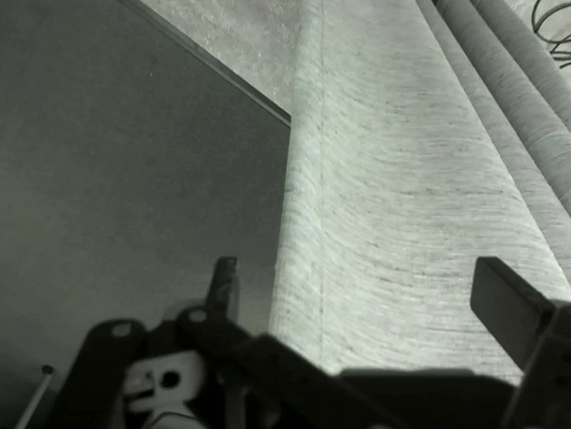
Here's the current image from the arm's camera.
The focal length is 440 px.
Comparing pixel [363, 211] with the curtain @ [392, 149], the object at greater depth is the curtain @ [392, 149].
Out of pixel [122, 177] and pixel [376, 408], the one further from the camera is pixel [122, 177].
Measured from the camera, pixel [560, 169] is 51cm away.
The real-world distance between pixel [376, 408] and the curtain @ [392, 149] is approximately 36cm.
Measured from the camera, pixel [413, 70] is 54cm away.
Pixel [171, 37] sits 133cm from the camera.
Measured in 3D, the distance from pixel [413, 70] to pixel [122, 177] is 146cm.
